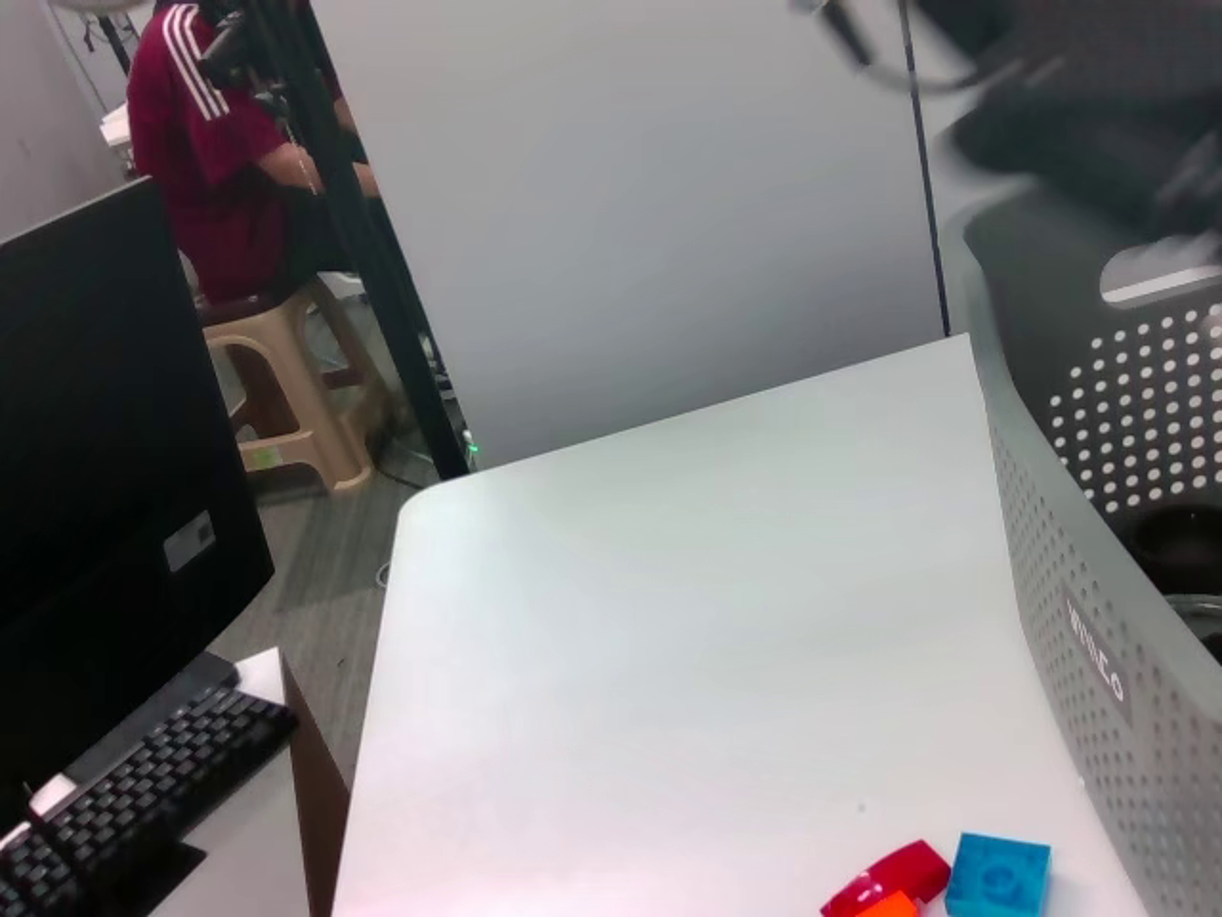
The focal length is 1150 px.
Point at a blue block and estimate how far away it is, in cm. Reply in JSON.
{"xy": [995, 874], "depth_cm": 41.1}
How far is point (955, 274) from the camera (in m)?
0.412
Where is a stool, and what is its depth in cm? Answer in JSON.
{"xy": [302, 384], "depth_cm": 239.8}
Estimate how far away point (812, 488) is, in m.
0.673
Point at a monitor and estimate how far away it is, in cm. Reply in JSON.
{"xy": [115, 459], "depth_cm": 81.3}
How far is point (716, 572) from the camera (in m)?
0.627
